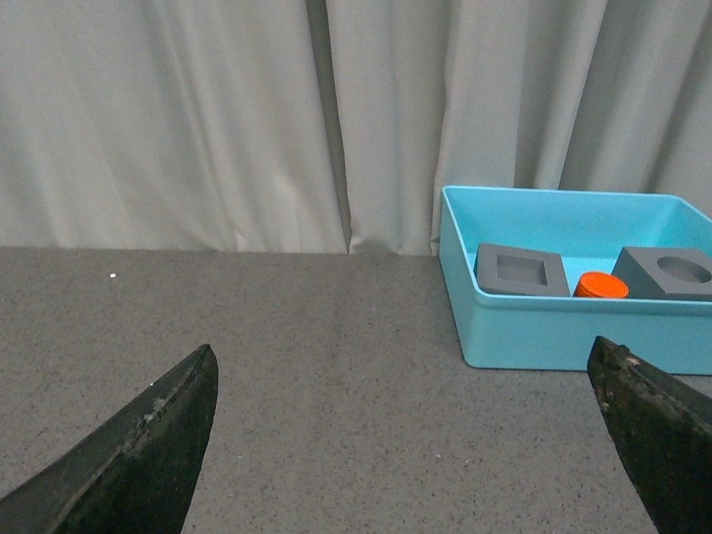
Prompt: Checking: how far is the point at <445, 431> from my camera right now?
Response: 0.401 meters

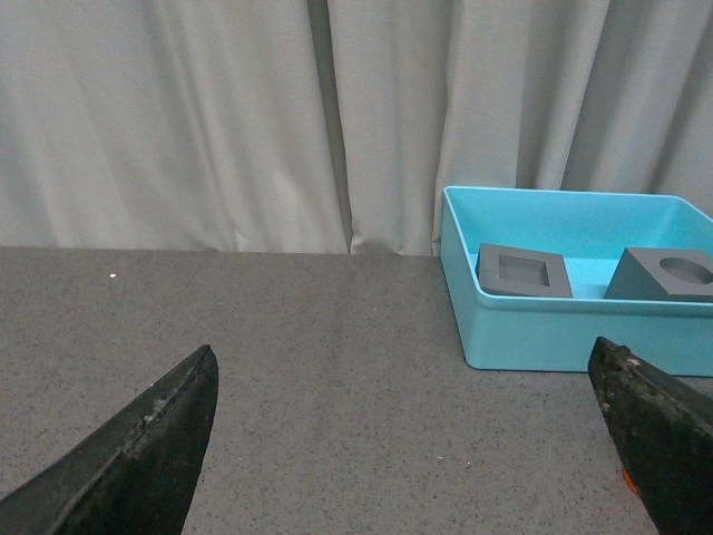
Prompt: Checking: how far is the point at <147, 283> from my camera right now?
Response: 0.578 meters

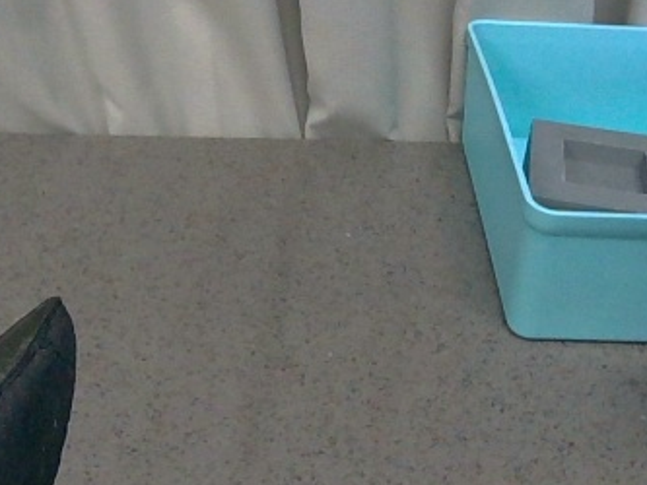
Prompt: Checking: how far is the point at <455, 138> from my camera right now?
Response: 0.659 meters

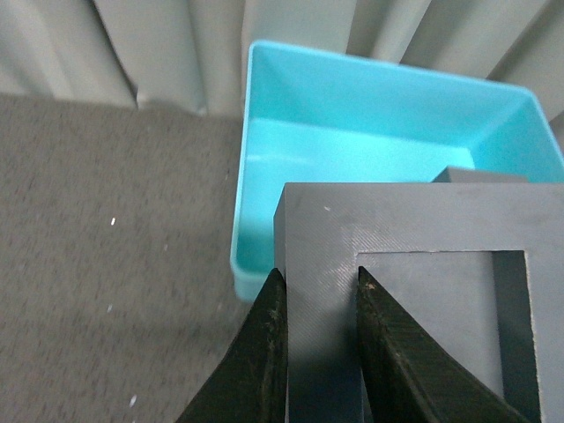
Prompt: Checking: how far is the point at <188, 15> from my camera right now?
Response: 0.315 meters

